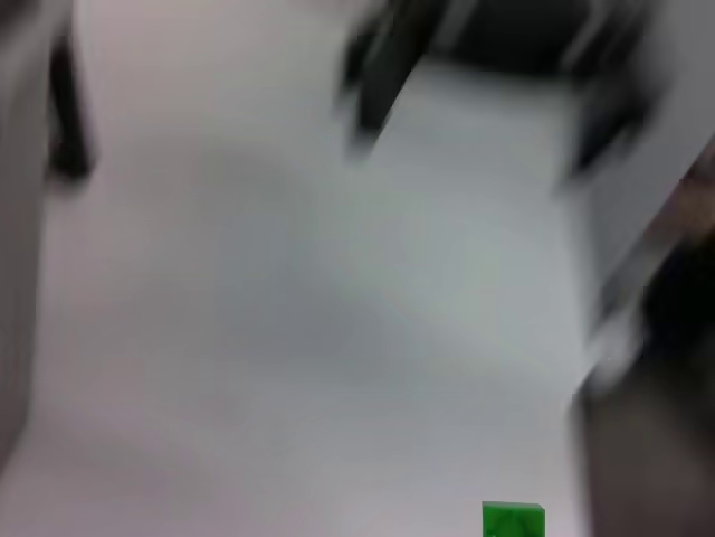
Between point (656, 506) and point (331, 34), the greater distance from the camera belongs to point (656, 506).
The depth of point (308, 83) is 565 millimeters.
From point (331, 34) to point (656, 506) it is 1067 millimeters.
In this image, the depth of point (305, 43) is roughly 607 millimeters.
Going straight from point (483, 317) to point (228, 483) covers 199 millimeters.
Ranking point (135, 416) and point (483, 317) by depth, the farther comes out as point (483, 317).
From the look of it, point (228, 483) is 319 millimeters from the camera.
